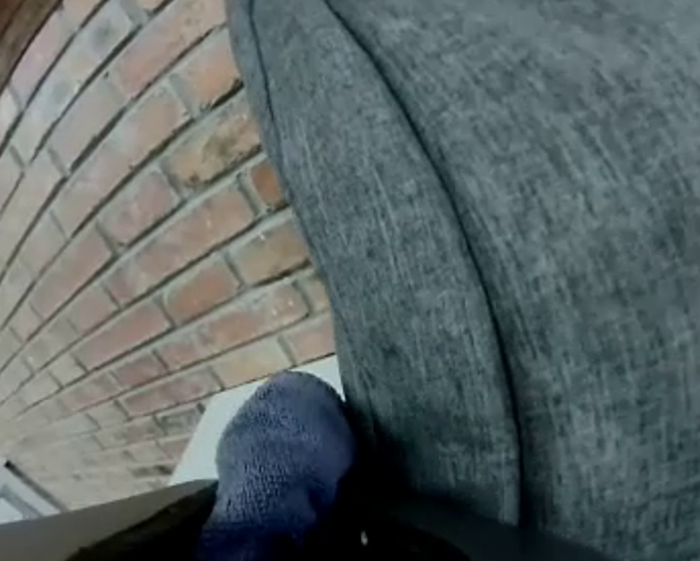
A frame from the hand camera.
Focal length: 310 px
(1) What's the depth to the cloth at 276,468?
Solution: 2.7 inches
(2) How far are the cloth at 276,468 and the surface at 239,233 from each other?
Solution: 10.7 inches
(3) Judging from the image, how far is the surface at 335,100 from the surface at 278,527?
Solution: 4.6 inches
